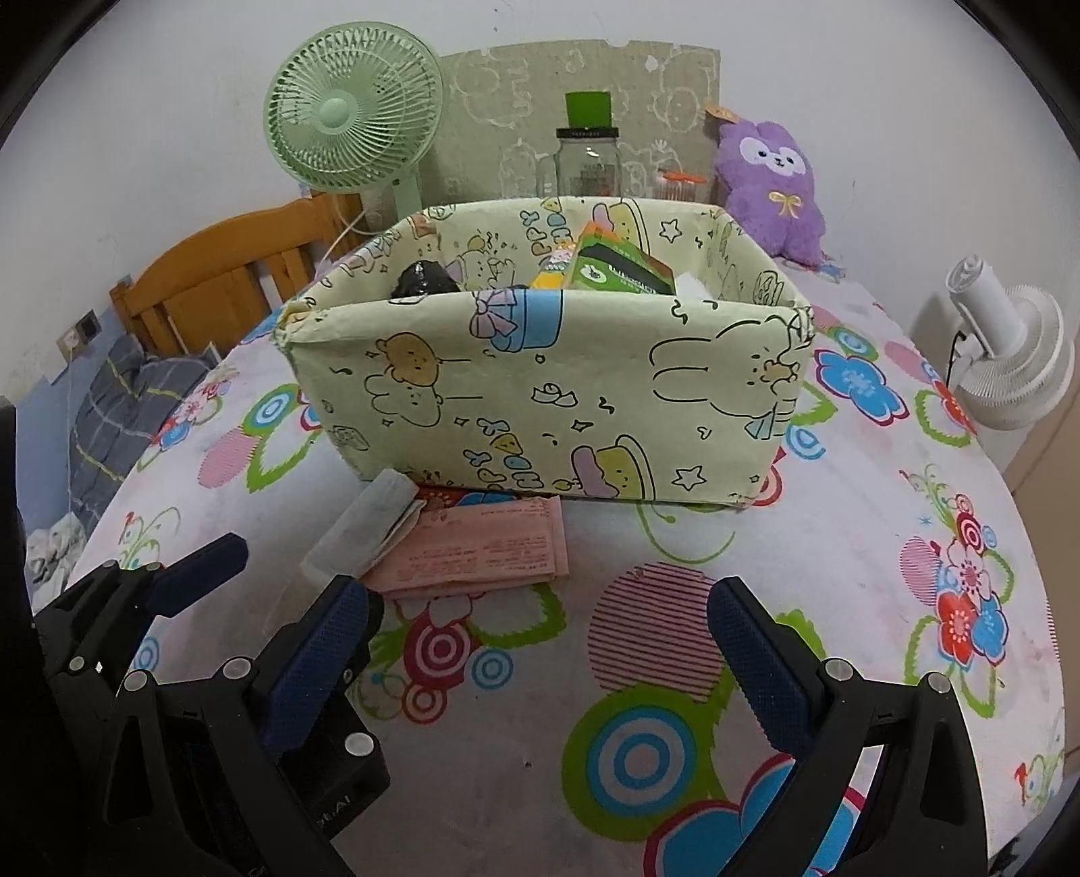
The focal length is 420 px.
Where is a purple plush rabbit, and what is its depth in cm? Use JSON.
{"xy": [763, 166], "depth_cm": 34.3}
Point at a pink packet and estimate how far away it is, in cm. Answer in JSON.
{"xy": [485, 546], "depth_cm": 16.2}
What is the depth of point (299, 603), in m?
0.144
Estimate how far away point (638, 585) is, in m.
0.153
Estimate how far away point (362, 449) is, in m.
0.174
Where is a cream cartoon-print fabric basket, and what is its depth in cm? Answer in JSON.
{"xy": [497, 385], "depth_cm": 13.9}
